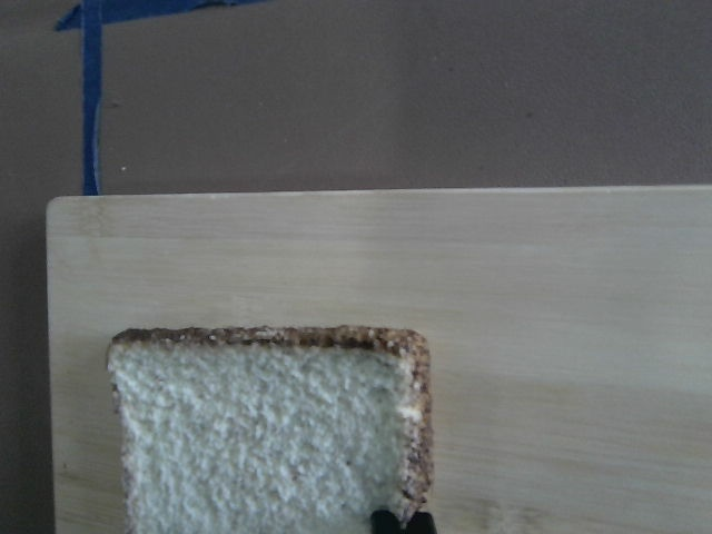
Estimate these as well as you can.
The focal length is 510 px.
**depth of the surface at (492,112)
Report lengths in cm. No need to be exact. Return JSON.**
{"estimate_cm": 16}

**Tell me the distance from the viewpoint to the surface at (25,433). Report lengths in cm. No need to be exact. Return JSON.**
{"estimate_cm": 23}

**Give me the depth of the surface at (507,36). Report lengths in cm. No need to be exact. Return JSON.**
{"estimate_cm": 16}

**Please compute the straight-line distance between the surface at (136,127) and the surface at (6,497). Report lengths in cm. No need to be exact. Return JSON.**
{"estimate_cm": 18}

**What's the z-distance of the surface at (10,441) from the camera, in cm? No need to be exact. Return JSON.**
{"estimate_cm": 24}

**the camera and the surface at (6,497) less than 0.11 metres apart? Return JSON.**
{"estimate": false}

